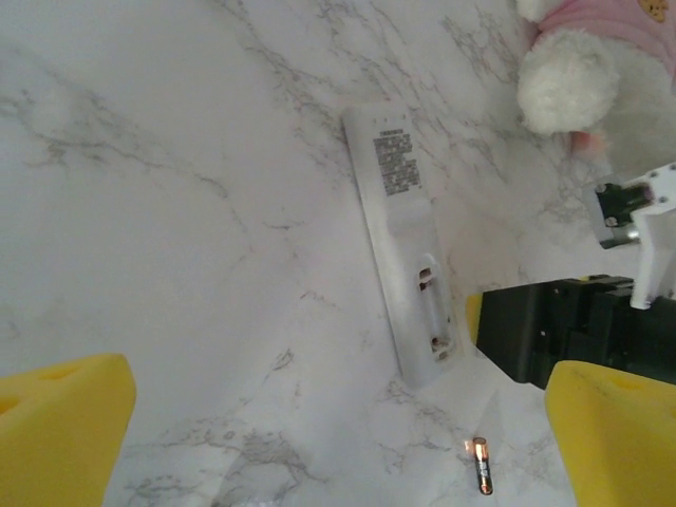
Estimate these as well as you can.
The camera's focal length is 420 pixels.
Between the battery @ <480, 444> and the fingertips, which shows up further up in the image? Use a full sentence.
In the image, the fingertips appear further up.
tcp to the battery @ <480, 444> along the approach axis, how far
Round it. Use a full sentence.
The battery @ <480, 444> lies ahead of the gripper tips, along the gripper axis, by 14 centimeters.
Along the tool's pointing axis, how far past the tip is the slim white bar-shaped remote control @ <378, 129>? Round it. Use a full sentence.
The axial distance from the jaws to the slim white bar-shaped remote control @ <378, 129> is 18 centimeters.
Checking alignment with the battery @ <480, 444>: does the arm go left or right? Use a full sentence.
The lateral correction needed for the battery @ <480, 444> is to the right.
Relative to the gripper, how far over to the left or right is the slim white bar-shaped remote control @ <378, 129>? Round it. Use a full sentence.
To be in line with the slim white bar-shaped remote control @ <378, 129>, the fingertips should slide 2 centimeters to the right.
